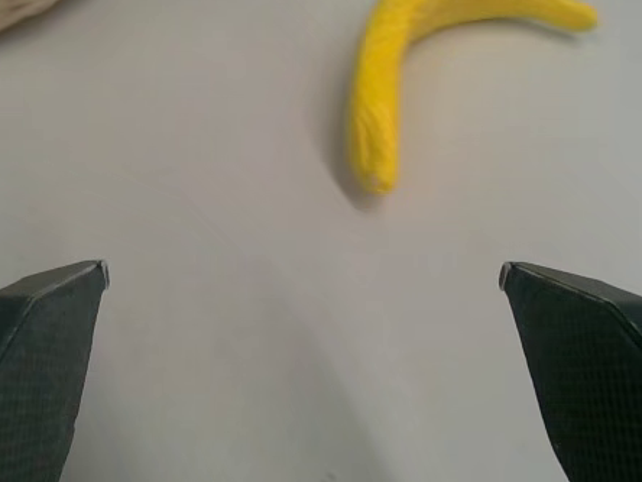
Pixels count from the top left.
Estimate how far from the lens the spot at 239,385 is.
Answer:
162mm
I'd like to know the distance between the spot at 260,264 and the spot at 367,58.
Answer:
84mm
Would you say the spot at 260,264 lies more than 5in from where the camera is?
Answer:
Yes
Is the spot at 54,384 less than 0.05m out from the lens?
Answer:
No
